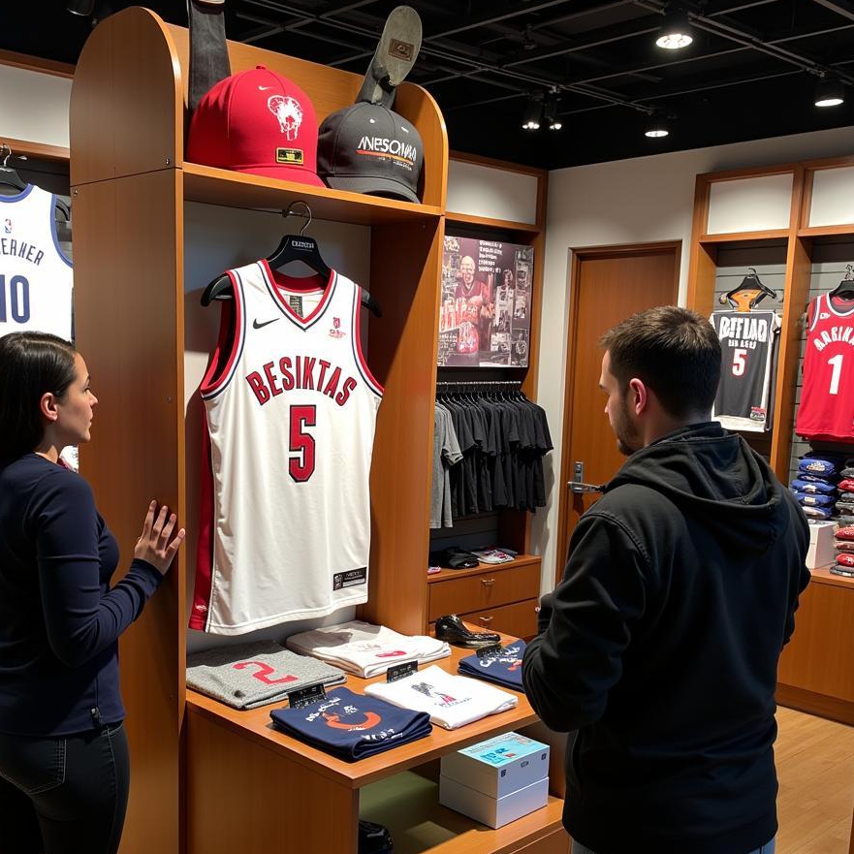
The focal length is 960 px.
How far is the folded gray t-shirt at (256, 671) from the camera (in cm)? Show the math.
Opposite edges: (187, 688), (342, 671)
Physical size ≈ 38.3 cm
Apparent size = √((342 − 187)² + (688 − 671)²) = 156 px
Depth = focal length × physical size ÷ apparent size = 960 × 38.3 ÷ 156 = 235.7 cm
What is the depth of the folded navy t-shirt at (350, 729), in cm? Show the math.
Opposite edges: (270, 712), (431, 731)
Physical size ≈ 34.6 cm
Apparent size = √((431 − 270)² + (731 − 712)²) = 162 px
Depth = focal length × physical size ÷ apparent size = 960 × 34.6 ÷ 162 = 205.0 cm
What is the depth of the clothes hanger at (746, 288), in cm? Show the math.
Opposite edges: (721, 305), (756, 272)
Physical size ≈ 25.7 cm
Apparent size = √((756 − 721)² + (305 − 272)²) = 48 px
Depth = focal length × physical size ÷ apparent size = 960 × 25.7 ÷ 48 = 514.0 cm
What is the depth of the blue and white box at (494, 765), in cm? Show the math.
Opposite edges: (443, 781), (546, 744)
Physical size ≈ 26.7 cm
Apparent size = √((546 − 443)² + (781 − 744)²) = 109 px
Depth = focal length × physical size ÷ apparent size = 960 × 26.7 ÷ 109 = 235.2 cm
